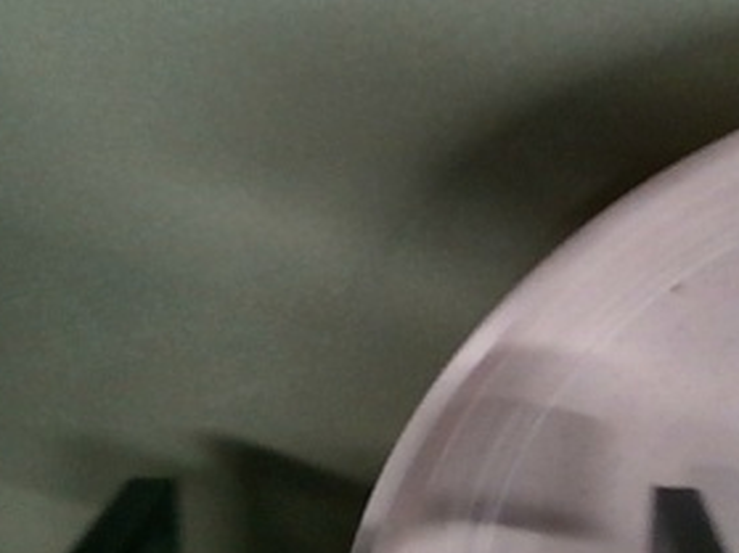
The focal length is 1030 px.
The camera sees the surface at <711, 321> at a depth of 15cm.
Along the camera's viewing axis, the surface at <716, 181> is 14cm out.
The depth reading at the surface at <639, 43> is 15cm.
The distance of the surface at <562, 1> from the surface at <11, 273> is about 10cm.
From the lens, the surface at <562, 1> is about 15cm away.
